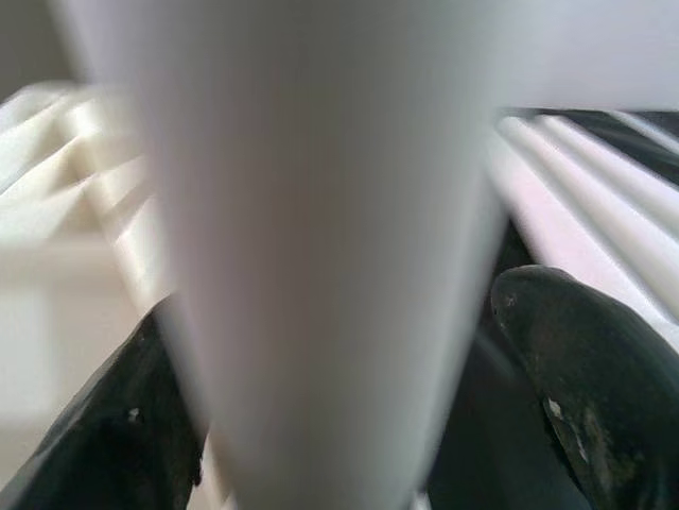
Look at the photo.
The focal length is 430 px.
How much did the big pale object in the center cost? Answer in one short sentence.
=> I can't tell its price from the photo.
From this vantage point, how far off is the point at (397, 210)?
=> 5.2 centimetres
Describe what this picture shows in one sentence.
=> A blurry, pale, smooth object fills the middle of the view between two dark gripper fingers, with cream-colored ridged shapes on the left and pale parallel strips on the right.
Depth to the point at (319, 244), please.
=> 5.2 centimetres
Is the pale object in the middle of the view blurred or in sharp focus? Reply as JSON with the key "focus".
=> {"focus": "blurred"}
